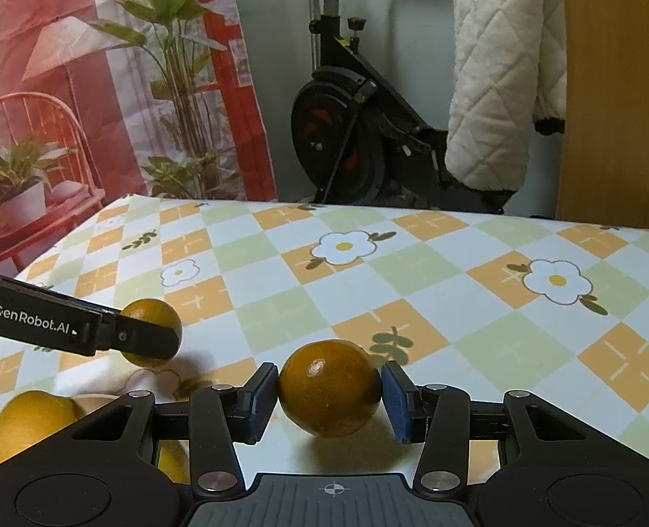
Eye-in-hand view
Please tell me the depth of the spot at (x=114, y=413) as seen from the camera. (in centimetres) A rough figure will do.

I'd say 8cm.

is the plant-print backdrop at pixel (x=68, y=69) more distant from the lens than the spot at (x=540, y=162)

No.

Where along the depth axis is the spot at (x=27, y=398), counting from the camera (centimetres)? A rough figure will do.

Close to 15cm.

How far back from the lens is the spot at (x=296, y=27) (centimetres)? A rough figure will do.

Roughly 132cm.

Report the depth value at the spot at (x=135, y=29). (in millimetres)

Somewhere near 740mm.

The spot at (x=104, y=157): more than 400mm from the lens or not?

Yes.

